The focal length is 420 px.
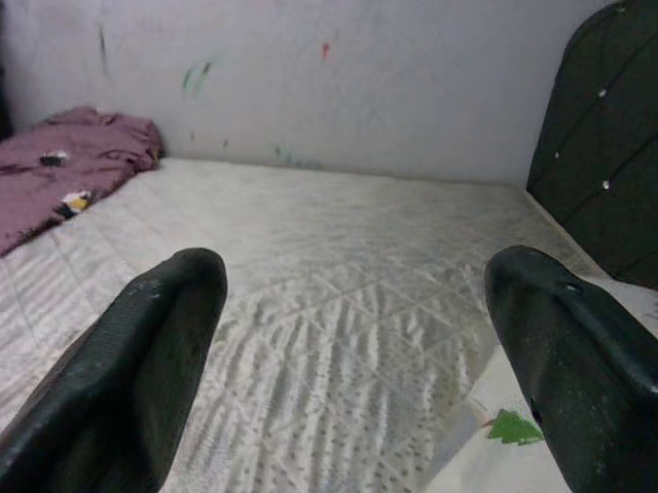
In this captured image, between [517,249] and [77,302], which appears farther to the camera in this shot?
[77,302]

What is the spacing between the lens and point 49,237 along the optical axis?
881mm

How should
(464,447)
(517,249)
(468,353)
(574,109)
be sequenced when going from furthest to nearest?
(574,109) → (468,353) → (464,447) → (517,249)

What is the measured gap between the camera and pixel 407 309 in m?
0.730

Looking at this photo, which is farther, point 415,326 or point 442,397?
point 415,326

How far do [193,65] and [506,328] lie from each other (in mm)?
1400

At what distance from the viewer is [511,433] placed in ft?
1.167

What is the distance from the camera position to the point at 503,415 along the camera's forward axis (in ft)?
1.230

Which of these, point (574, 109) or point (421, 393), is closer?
point (421, 393)

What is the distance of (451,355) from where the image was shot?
633mm

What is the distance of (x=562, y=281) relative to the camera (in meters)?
0.078

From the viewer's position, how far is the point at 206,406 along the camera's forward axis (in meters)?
0.521

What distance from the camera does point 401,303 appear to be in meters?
0.745

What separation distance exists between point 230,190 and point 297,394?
755 mm

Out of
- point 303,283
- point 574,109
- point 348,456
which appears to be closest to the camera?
point 348,456

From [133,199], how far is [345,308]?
27.06 inches

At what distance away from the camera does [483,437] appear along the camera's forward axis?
0.360 metres

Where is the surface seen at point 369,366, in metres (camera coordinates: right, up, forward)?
(0.053, -0.173, 0.601)

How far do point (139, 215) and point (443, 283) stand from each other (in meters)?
0.718

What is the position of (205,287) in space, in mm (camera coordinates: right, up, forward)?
(-27, -9, 90)

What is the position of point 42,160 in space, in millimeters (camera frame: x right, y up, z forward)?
(-796, 232, 1148)

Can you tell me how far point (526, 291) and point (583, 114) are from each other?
113.2cm

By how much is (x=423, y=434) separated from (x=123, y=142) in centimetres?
118.7
